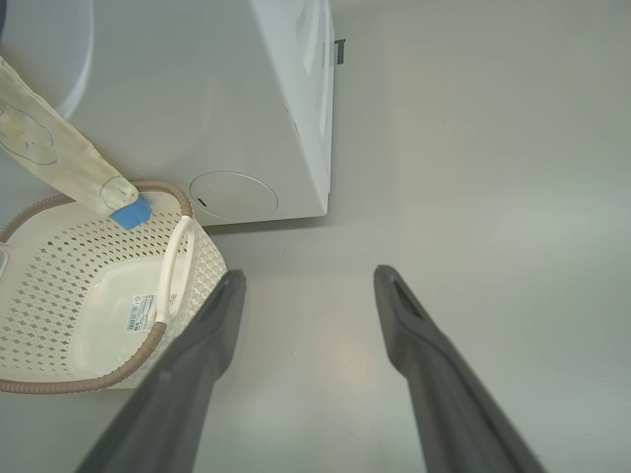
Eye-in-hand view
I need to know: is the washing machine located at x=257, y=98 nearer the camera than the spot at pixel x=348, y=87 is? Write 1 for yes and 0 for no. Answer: 1
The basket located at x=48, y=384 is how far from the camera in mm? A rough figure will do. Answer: 285 mm
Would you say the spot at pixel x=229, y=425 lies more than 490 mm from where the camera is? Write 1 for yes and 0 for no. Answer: 0
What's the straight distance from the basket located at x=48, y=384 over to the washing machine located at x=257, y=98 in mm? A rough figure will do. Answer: 326 mm
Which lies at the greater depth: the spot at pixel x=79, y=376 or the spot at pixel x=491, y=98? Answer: the spot at pixel x=491, y=98
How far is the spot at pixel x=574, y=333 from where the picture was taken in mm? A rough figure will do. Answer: 344 mm
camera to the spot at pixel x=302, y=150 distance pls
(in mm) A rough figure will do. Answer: 351 mm
